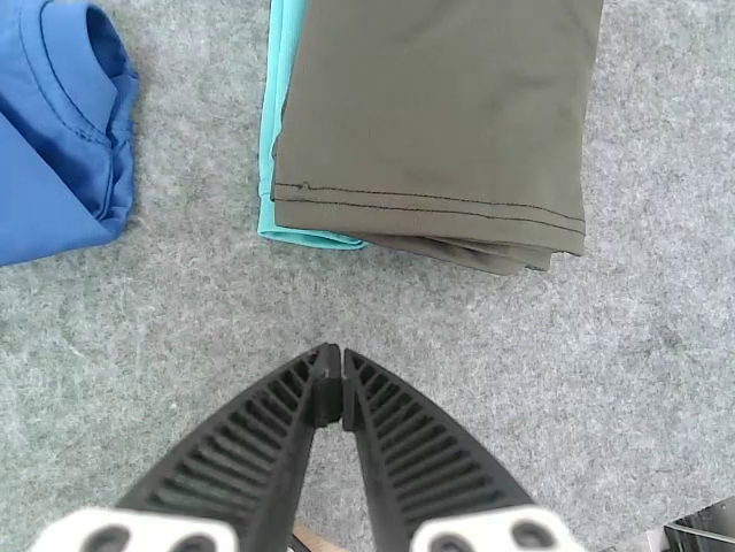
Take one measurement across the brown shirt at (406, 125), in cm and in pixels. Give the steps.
Physical size ≈ 16.1 cm
Edge pixels: (262, 114), (583, 139)
Size in pixels = √((583 - 262)² + (139 - 114)²) = 322 px
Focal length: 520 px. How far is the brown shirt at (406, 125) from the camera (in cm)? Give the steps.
Depth = focal length × physical size / size in pixels = 520 × 16.1 / 322 = 26.0 cm
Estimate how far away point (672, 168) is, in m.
0.324
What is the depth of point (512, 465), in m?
0.283
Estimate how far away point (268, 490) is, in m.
0.083
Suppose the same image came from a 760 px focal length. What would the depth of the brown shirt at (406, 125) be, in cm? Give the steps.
Depth = focal length × physical size / size in pixels = 760 × 16.1 / 322 = 38.0 cm
